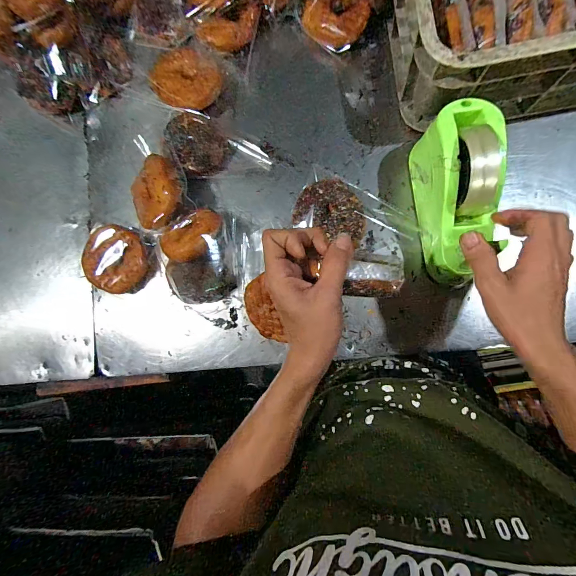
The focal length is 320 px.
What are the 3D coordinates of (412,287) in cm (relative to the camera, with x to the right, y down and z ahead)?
(17.7, -0.1, 45.3)

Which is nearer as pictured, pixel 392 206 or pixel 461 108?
pixel 461 108

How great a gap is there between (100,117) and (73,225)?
18.8 cm

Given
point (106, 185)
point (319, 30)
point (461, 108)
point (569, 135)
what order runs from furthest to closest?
point (106, 185) → point (319, 30) → point (569, 135) → point (461, 108)

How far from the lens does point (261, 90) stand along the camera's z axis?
0.499 m

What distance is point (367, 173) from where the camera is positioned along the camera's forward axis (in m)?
0.471

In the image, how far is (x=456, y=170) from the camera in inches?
13.83

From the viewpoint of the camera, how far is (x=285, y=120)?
1.628 feet

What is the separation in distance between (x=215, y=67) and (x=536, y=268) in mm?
503

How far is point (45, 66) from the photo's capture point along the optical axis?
1.637 ft

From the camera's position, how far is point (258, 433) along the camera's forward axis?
293 mm

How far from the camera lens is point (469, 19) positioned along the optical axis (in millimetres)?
361

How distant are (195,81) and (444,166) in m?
0.381

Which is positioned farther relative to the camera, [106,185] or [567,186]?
[106,185]

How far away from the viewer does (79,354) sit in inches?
20.92

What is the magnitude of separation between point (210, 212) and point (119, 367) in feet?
0.967

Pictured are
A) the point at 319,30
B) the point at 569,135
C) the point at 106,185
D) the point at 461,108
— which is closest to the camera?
the point at 461,108

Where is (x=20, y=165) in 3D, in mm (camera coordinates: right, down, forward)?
(-486, -223, 577)

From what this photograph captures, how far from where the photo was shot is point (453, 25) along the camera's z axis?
361mm

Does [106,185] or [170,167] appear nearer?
[170,167]

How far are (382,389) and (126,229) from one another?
426 mm

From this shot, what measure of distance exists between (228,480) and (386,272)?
0.786 feet

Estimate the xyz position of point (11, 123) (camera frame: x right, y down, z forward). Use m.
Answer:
(-0.476, -0.282, 0.546)
